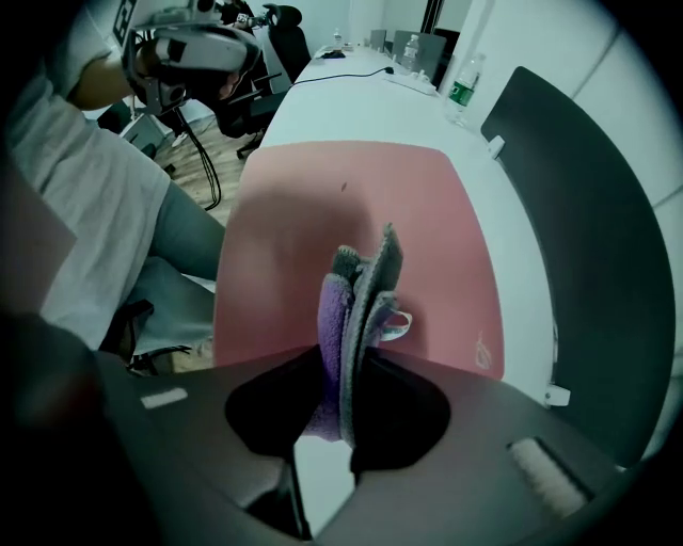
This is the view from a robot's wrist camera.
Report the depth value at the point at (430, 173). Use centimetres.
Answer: Approximately 24.6 centimetres
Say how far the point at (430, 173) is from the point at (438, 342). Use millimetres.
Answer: Approximately 278 millimetres
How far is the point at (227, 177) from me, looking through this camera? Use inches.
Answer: Approximately 46.5 inches
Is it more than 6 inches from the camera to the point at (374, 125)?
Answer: Yes
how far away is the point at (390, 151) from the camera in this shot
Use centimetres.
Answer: Approximately 25.7 centimetres
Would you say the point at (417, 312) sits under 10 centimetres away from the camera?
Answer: No
